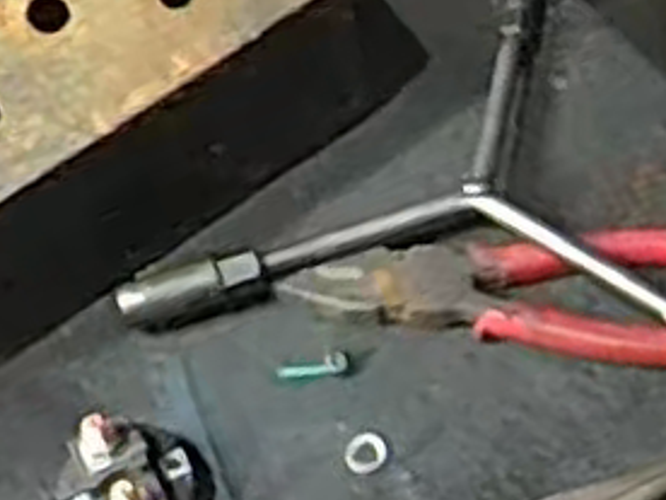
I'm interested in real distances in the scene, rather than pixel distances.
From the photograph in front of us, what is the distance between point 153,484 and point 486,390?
11.8cm

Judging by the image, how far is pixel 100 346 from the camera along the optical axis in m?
0.54

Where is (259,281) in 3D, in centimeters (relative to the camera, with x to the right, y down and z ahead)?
(-2.5, 1.1, 53.5)

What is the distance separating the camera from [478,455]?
1.681 ft

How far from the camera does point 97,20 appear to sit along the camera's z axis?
522 millimetres

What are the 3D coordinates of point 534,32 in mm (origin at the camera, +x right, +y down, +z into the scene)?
(81, -88, 608)

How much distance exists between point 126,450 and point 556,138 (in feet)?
0.67

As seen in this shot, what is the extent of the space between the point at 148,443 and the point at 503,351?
0.13 m

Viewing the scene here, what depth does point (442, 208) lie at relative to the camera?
544mm

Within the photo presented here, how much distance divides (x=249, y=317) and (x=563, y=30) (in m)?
0.18

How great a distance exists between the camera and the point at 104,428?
495 mm

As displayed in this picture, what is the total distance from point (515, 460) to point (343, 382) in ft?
0.22

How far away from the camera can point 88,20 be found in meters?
0.52

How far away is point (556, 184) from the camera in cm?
57.3

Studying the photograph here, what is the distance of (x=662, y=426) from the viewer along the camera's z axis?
0.51m

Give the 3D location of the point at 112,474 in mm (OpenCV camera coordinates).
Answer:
(-70, 71, 492)

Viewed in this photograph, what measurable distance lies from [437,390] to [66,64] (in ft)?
0.55

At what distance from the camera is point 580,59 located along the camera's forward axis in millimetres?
604
